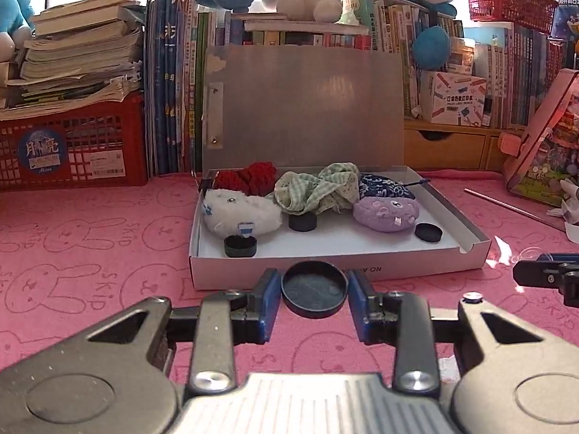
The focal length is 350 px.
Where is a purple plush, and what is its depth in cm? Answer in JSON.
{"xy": [386, 215], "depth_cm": 38.3}
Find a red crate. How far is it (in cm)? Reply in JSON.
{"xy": [492, 0], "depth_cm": 58.5}
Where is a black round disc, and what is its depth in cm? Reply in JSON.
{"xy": [314, 286], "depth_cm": 15.2}
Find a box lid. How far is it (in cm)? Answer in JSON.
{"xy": [283, 106], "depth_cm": 52.3}
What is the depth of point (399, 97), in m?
0.549
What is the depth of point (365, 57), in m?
0.535
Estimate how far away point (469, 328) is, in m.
0.080
